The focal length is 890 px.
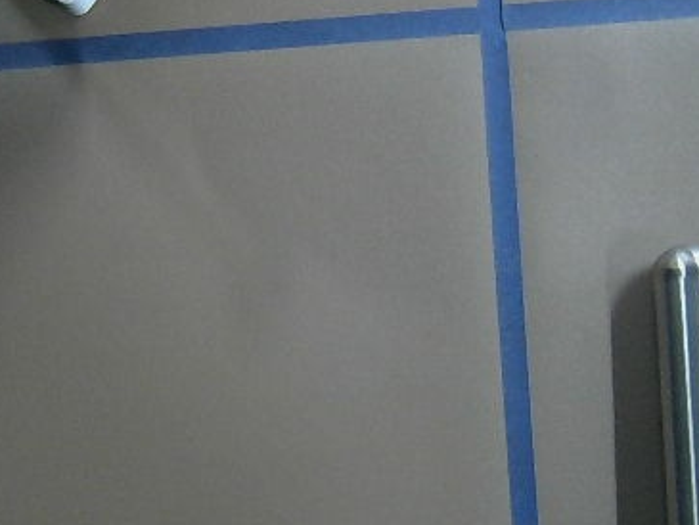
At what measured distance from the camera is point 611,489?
13.05 inches

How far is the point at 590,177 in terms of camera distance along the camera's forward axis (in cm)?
33.7

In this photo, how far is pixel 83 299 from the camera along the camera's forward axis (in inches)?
13.05

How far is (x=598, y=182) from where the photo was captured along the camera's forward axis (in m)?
0.34

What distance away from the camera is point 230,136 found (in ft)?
1.10

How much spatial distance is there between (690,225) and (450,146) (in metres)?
0.09

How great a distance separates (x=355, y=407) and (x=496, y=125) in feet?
0.39

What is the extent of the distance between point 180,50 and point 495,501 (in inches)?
8.08

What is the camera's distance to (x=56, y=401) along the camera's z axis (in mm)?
329

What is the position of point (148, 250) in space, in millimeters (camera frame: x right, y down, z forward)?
(-75, -5, 333)

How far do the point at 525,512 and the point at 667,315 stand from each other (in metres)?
0.09

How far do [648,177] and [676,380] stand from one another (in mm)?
76

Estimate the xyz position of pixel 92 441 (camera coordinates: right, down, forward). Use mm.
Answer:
(-96, 67, 329)

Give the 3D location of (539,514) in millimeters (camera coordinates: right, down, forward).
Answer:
(71, 95, 330)

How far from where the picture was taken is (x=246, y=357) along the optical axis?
331 mm

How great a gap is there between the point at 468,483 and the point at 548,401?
0.04 m

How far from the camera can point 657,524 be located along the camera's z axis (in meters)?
0.33

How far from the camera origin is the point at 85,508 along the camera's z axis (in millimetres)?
327
